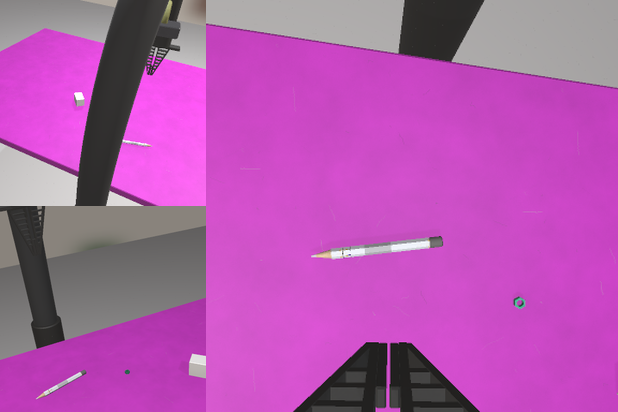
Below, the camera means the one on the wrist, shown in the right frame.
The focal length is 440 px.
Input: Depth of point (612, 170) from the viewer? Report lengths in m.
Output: Estimated at 0.427 m.
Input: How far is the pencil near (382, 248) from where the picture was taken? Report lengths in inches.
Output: Close to 16.0 in.
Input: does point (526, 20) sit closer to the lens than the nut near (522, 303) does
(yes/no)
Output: No.
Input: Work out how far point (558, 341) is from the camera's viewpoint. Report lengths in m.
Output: I'd say 0.430 m.
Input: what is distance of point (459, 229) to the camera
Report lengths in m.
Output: 0.420 m.
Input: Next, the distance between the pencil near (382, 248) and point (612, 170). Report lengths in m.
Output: Roughly 0.229 m.
